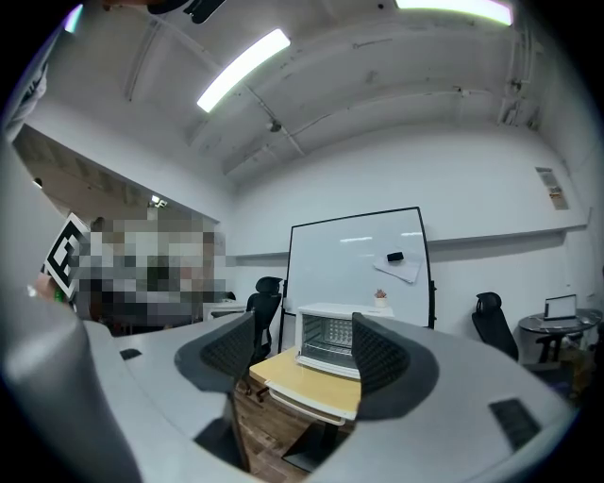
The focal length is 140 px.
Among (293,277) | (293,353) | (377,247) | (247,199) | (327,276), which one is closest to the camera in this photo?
(293,353)

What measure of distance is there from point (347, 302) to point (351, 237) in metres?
0.512

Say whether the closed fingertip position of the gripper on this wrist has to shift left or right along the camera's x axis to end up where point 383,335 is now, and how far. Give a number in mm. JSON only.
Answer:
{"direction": "right", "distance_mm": 47}

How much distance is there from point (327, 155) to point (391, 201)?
3.692ft

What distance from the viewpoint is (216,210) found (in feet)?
7.786

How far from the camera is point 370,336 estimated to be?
6.6cm

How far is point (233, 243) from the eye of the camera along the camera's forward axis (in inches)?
89.93

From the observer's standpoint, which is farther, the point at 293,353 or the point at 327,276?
the point at 327,276

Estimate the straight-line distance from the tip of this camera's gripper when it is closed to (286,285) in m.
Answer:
1.263

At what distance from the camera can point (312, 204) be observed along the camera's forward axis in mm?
1639

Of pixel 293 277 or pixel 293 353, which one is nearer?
pixel 293 353

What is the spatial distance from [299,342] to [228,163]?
3.169 m

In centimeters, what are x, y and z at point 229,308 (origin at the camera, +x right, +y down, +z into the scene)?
(-87.2, 78.3, 154.8)

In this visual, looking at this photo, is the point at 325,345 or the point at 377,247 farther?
the point at 377,247

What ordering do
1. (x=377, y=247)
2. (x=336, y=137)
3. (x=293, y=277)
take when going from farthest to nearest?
1. (x=336, y=137)
2. (x=293, y=277)
3. (x=377, y=247)

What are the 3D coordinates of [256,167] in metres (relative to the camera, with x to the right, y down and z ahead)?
(-0.824, -1.404, 2.361)

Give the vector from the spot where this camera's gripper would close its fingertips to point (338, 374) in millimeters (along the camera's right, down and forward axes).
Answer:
(150, 449, 319)

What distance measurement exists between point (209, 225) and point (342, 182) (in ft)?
8.220

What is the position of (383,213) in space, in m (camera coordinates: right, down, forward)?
(0.659, -0.243, 1.034)

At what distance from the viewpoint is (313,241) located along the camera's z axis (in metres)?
1.299

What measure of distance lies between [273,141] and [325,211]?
55.76 inches

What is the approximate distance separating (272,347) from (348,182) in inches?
84.24

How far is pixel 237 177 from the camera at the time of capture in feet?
8.615

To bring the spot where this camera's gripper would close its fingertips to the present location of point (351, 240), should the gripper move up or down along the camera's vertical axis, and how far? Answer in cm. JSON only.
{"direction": "up", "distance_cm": 8.4}

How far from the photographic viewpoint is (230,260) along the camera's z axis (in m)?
2.400

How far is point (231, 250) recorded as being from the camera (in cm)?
225.4

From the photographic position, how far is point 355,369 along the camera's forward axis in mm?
432
